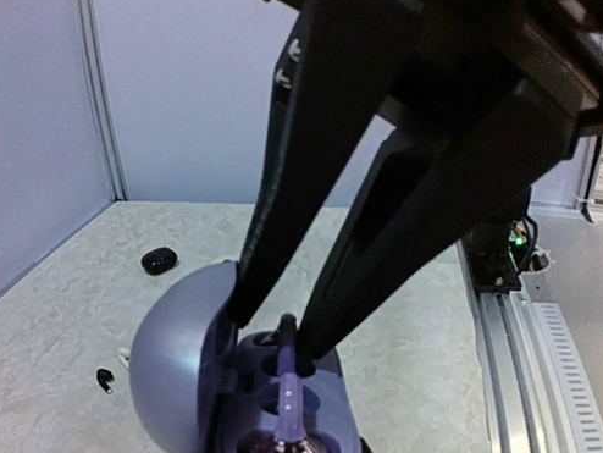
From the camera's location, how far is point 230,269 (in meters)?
0.09

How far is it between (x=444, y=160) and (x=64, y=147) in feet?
2.81

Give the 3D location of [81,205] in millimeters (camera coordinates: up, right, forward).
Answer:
(48, -474, 810)

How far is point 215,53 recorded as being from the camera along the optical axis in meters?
0.75

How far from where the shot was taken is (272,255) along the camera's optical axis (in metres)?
0.09

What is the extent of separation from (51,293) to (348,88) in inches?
25.23

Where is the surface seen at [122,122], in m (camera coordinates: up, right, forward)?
(0.238, -0.402, 0.862)

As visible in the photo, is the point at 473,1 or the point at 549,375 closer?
the point at 473,1

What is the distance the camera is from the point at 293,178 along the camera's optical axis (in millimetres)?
78

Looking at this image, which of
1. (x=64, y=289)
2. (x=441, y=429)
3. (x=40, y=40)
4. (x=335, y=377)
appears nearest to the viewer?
(x=335, y=377)

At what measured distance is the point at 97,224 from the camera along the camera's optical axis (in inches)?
30.29

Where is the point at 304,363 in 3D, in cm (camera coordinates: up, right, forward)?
(-3.2, 0.1, 9.5)

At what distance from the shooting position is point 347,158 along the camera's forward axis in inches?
2.98

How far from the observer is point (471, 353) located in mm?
420

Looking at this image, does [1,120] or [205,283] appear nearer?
[205,283]

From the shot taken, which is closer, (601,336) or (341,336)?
(341,336)

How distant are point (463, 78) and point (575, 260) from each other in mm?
638

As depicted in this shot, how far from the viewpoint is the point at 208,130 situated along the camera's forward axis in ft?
2.73

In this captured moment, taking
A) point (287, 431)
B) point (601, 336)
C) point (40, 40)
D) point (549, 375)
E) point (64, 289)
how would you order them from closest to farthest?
point (287, 431), point (549, 375), point (601, 336), point (64, 289), point (40, 40)

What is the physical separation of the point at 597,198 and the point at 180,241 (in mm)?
876

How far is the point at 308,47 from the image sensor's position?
68mm

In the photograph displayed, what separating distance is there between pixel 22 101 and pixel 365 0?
30.82 inches

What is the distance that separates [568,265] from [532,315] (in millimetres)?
163
